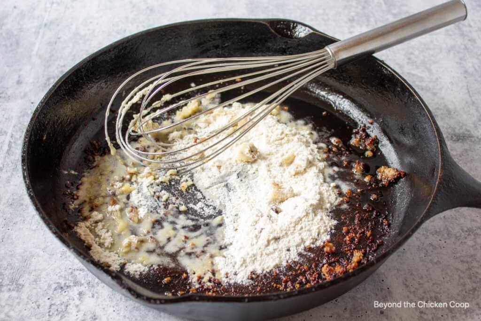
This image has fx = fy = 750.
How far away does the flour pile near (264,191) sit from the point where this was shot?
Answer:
approximately 0.569 m
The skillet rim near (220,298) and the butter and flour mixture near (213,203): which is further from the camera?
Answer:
the butter and flour mixture
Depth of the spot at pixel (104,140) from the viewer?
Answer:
approximately 0.613 m
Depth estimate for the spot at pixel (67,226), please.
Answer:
approximately 0.549 m
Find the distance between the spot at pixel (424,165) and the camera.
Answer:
approximately 0.577 m
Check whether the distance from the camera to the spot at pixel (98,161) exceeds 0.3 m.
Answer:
yes
